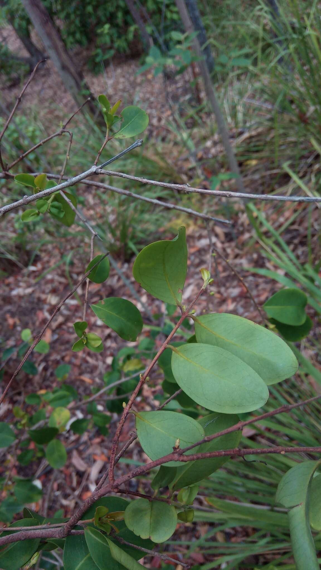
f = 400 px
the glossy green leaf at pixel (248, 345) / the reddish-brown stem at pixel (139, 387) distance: 0.066 m.
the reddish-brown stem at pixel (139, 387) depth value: 0.227 m.
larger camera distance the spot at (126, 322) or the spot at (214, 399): The spot at (126, 322).
